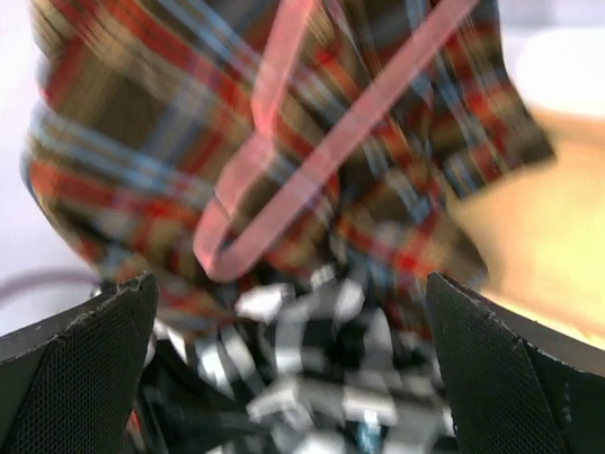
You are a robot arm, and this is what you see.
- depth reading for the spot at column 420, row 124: 54.8 cm.
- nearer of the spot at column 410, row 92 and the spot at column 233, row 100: The spot at column 233, row 100.
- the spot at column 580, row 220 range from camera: 47.6 cm.
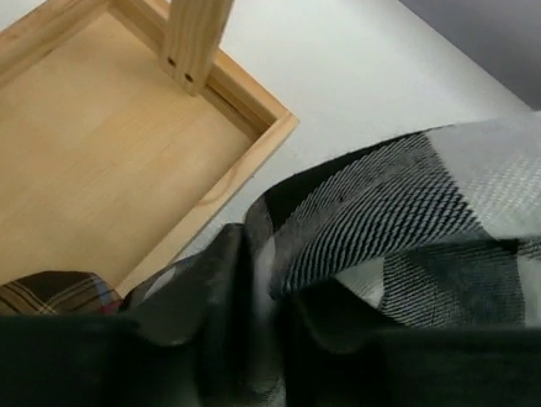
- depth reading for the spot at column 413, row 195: 9.4 cm.
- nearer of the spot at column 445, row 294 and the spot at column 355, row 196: The spot at column 355, row 196.
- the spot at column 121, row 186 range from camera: 42.6 cm.
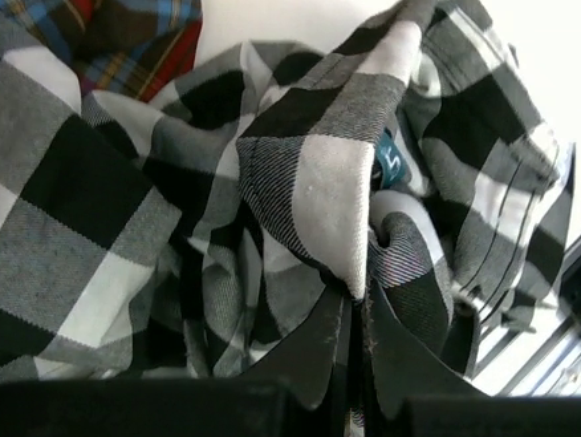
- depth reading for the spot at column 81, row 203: 20.5 cm.
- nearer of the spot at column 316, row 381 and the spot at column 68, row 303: The spot at column 316, row 381.
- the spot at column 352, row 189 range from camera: 12.8 cm.
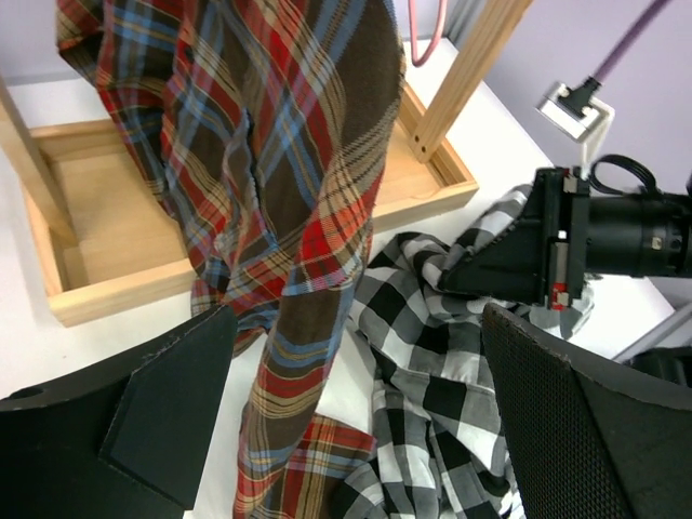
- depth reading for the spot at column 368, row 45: 17.2 cm.
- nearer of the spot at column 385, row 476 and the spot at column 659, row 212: The spot at column 659, row 212.
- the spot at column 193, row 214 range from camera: 43.2 cm.
